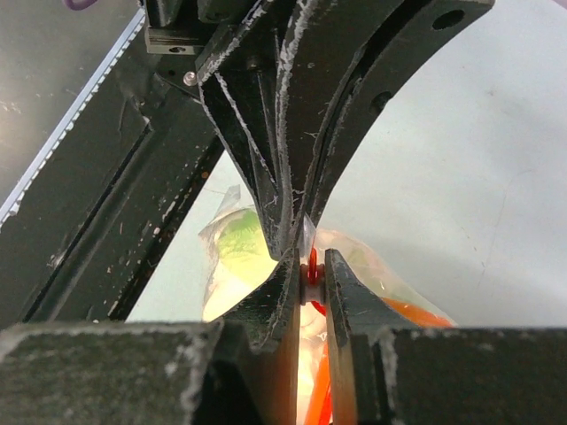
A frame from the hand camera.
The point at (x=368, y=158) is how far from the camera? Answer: The camera is 40.7 centimeters from the point at (x=368, y=158).
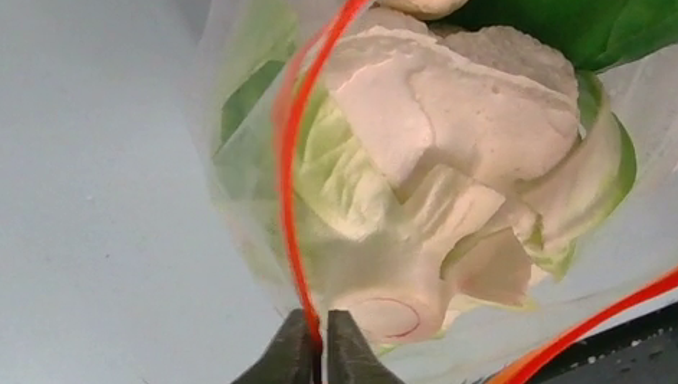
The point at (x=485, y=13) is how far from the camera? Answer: The camera is 17.2 centimeters from the point at (x=485, y=13).
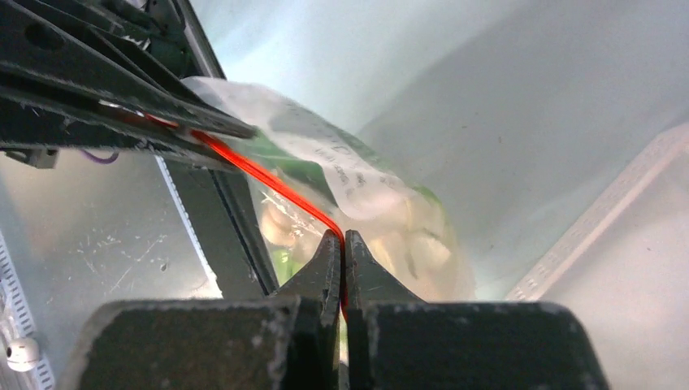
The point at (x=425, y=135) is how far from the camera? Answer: The camera is 37.5 centimeters from the point at (x=425, y=135).
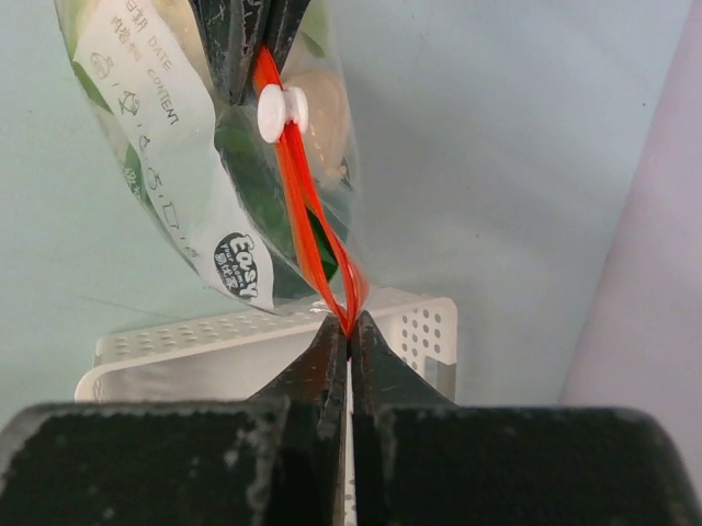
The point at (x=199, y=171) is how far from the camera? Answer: The camera is 16.3 centimeters from the point at (x=199, y=171).
